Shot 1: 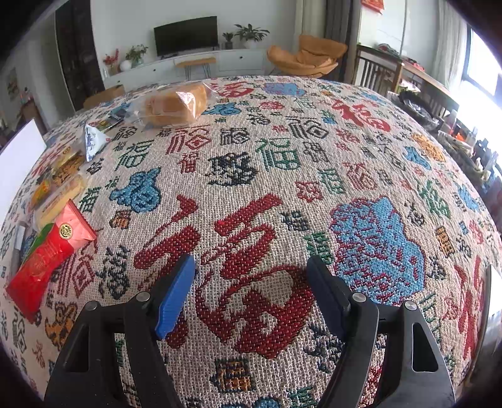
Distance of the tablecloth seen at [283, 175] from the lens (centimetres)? 17.7 centimetres
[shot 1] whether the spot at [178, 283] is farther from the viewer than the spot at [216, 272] no
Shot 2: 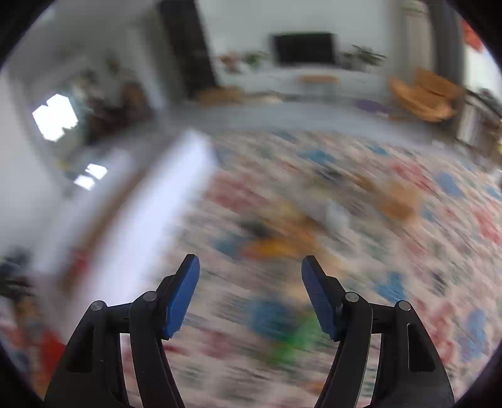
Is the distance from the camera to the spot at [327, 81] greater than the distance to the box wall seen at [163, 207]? yes
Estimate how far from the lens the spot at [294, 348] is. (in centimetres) 18.7 centimetres
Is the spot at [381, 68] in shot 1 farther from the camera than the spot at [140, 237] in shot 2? yes
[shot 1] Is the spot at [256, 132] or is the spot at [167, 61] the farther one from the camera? the spot at [167, 61]
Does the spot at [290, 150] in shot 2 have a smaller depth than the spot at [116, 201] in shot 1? no
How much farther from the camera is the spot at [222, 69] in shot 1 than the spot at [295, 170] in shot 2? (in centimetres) 170.0 centimetres
